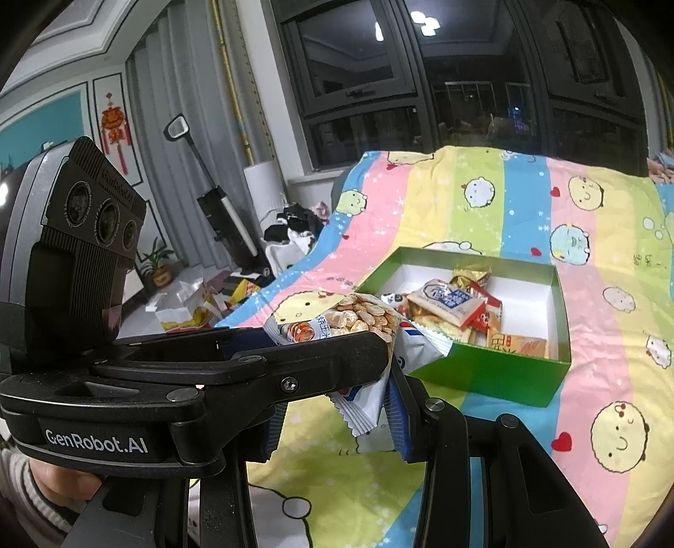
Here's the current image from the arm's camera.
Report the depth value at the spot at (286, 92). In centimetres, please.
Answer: Roughly 108.6 centimetres from the viewpoint.
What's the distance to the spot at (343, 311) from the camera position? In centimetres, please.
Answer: The camera is 11.3 centimetres from the spot at (343, 311).
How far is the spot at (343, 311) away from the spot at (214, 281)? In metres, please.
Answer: approx 1.745 metres
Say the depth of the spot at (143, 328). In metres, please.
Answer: About 1.394 metres.
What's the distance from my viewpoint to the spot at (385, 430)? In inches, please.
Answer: Maybe 9.4 inches.
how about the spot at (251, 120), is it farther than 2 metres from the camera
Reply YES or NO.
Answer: NO
